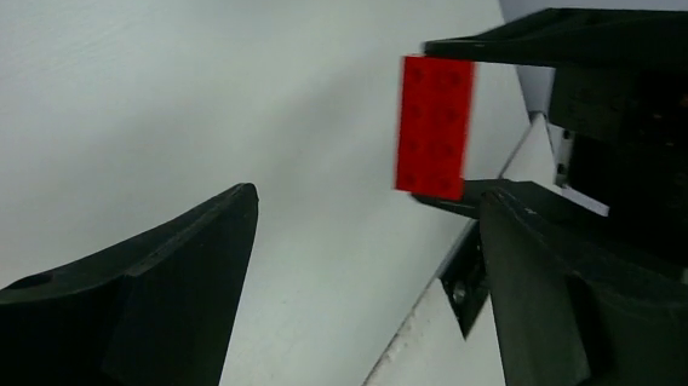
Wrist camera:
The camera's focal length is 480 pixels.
| the red plastic brick width estimate | 1.2 inches |
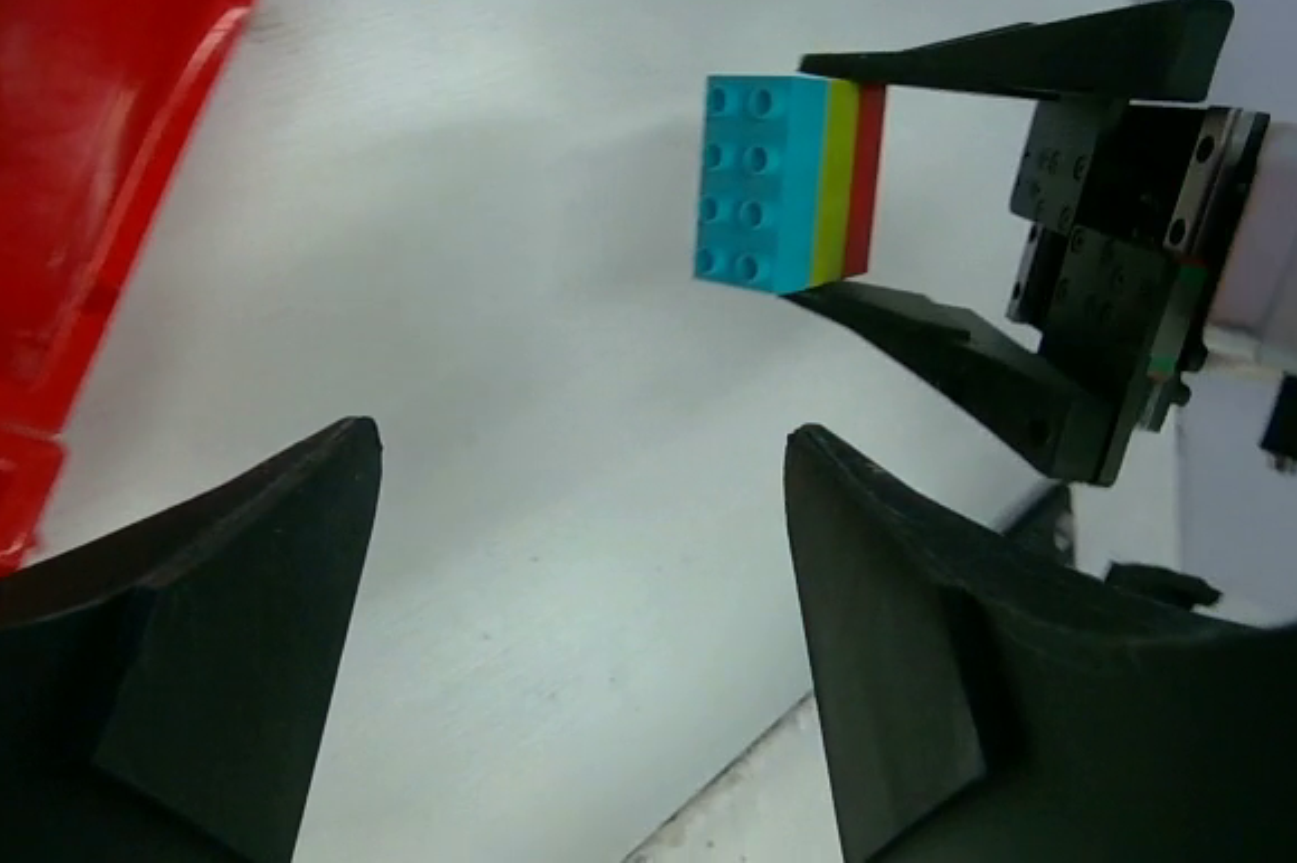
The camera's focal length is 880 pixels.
| the teal-blue brick width estimate | 1.3 inches |
